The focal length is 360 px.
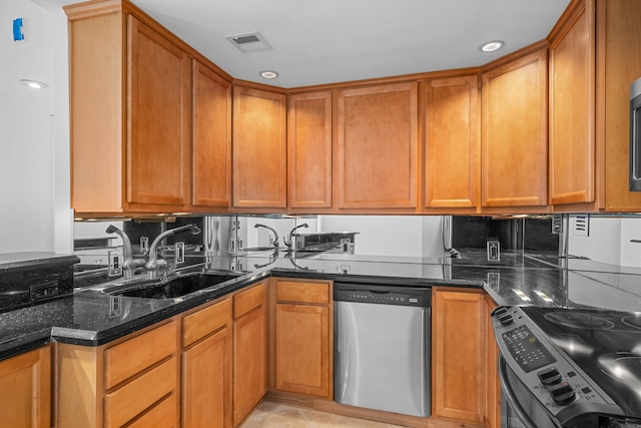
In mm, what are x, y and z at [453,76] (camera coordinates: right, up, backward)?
(948, 980, -2588)

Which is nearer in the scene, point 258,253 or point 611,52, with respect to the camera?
point 611,52

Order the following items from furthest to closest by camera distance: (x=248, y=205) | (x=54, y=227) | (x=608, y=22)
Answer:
(x=248, y=205) → (x=54, y=227) → (x=608, y=22)

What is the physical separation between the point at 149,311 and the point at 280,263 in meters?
1.37

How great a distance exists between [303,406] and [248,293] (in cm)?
93

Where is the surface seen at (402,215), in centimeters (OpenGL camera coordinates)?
(62, -1, -276)

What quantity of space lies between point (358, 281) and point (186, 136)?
143 centimetres

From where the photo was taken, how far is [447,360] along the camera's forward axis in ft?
7.12

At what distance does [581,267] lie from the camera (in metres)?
2.41

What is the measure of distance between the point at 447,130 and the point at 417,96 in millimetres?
338

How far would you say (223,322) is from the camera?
1958 mm

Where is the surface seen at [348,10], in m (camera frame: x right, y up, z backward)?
(0.14, 1.05, -1.88)

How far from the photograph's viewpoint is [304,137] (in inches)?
115

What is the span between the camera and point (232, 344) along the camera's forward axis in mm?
2059

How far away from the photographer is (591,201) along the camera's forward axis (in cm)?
168

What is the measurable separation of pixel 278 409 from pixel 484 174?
214cm

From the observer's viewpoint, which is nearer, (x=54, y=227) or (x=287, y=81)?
(x=54, y=227)

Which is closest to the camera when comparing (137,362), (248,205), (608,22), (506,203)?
(137,362)

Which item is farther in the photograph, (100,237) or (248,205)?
(248,205)

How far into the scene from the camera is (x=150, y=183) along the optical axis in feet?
6.61

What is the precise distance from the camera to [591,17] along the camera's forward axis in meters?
1.66

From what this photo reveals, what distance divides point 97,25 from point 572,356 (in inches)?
97.9

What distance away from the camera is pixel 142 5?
1841 mm
